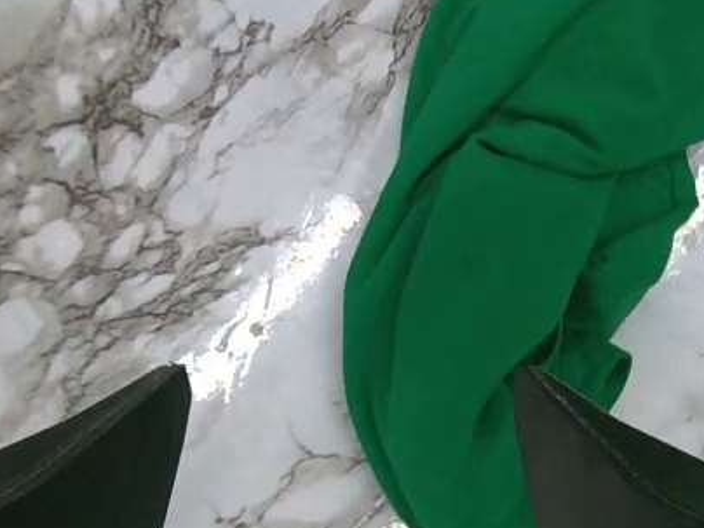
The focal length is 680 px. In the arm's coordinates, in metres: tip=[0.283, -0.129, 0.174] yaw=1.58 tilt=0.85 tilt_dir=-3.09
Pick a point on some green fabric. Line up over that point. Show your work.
Green fabric: at (624, 11)
Where the gripper would land: (379, 336)
Gap right in the picture ≈ 0.094 m
Gap up in the picture ≈ 0.125 m
Picture right, in the arm's axes = (cos(yaw), sin(yaw)) = (cos(1.58), sin(1.58)) = (-0.009, 1.000)
Picture up, in the arm's axes = (-sin(yaw), cos(yaw)) = (-1.000, -0.009)
Move = gap right * picture right + gap up * picture up = 0.094 * (-0.009, 1.000) + 0.125 * (-1.000, -0.009) = (-0.126, 0.093) m
New position = tip + move = (0.283, -0.129) + (-0.126, 0.093) = (0.157, -0.036) m
Distance to move = sqrt((-0.126)^2 + 0.093^2) = 0.157 m
Lined up to begin with (within 0.02 m)? 0.157 >= 0.02, so no
